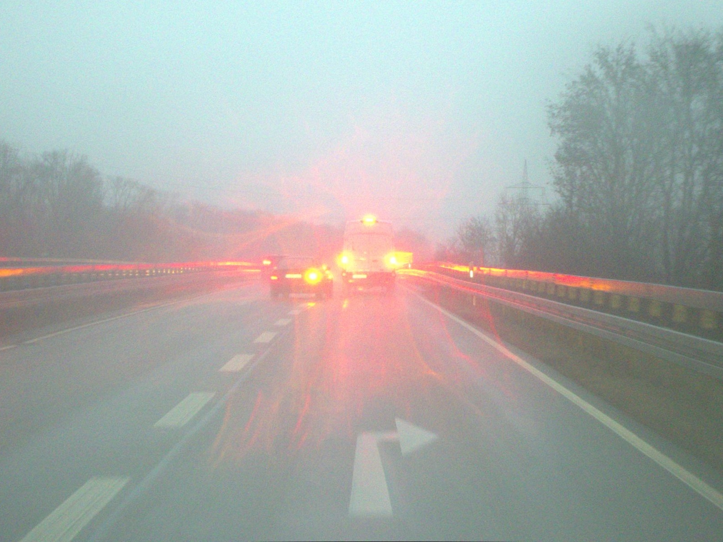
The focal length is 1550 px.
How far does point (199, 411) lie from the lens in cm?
1396

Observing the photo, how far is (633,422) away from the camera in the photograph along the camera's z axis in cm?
1333

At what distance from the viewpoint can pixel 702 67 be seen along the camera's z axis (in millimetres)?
31032

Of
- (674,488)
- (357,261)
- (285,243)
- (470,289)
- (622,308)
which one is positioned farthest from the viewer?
(357,261)

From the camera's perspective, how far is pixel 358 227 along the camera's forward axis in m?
56.5

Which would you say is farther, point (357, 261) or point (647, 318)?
point (357, 261)

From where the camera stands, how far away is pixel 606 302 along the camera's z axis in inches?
845

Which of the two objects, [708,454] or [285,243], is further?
[285,243]

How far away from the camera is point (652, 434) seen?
40.2 feet

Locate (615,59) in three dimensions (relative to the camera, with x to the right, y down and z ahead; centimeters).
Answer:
(728, -603, 4431)

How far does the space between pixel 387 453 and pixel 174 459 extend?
1602 millimetres

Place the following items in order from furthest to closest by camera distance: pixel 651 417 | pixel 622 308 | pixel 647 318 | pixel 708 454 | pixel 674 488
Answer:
pixel 622 308, pixel 647 318, pixel 651 417, pixel 708 454, pixel 674 488

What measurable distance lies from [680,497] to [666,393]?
6698mm

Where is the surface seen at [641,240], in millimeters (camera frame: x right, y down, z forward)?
(7518, -814, 41455)

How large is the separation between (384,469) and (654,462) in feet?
6.83

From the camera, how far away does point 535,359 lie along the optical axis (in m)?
21.0

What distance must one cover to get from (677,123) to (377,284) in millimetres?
17455

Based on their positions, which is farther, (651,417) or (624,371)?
(624,371)

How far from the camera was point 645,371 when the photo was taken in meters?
19.2

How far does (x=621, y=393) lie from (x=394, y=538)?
27.2 feet

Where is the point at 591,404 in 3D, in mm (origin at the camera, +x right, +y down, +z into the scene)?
(2251, 1295, 15110)

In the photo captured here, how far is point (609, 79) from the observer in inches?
1758

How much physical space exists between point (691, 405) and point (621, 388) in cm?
120
